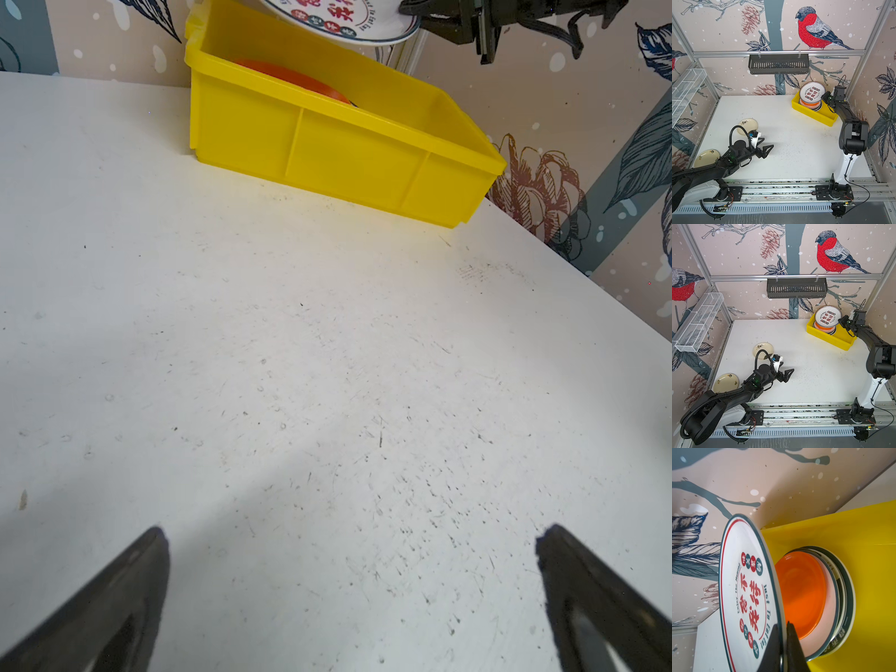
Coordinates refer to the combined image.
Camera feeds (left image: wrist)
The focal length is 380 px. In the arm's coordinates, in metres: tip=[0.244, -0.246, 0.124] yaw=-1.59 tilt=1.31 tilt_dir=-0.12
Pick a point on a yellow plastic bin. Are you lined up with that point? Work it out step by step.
Yellow plastic bin: at (340, 151)
Where the gripper would land if it went straight down: (264, 639)
Gap right in the picture ≈ 0.006 m
Gap up in the picture ≈ 0.389 m
Picture right, in the arm's axes = (cos(yaw), sin(yaw)) = (cos(-1.59), sin(-1.59)) = (-0.019, -1.000)
Picture up, in the arm's axes = (-sin(yaw), cos(yaw)) = (1.000, -0.019)
Move = gap right × picture right + gap up × picture up = 0.006 × (-0.019, -1.000) + 0.389 × (1.000, -0.019) = (0.389, -0.013) m
New position = tip + move = (0.244, -0.246) + (0.389, -0.013) = (0.633, -0.259) m
Length of the move = √(0.389² + (-0.013)²) = 0.389 m
Lined up (within 0.02 m)? 0.389 ≥ 0.02, so no
